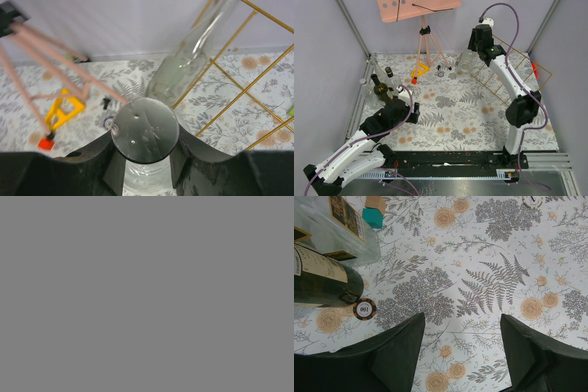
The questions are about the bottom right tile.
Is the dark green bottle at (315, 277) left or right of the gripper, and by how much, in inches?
left: 6.9
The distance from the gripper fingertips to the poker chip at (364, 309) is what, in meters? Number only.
0.238
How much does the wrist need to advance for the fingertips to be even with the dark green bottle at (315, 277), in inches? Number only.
2.6
